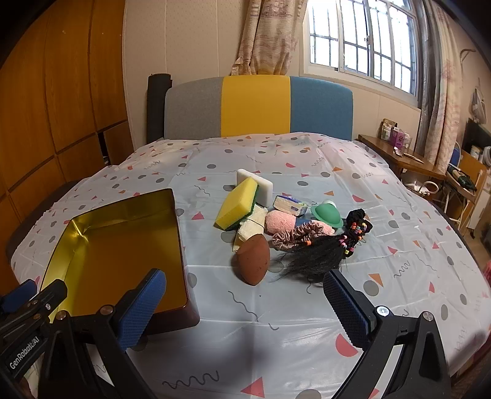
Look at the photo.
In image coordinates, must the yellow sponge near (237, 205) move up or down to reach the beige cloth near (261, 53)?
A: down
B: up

B

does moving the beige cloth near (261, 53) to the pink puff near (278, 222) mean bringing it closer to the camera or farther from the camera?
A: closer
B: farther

A

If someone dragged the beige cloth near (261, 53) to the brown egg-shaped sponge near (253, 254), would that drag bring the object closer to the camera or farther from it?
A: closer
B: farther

A

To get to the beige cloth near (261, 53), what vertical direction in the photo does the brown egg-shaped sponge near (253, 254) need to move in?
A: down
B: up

B

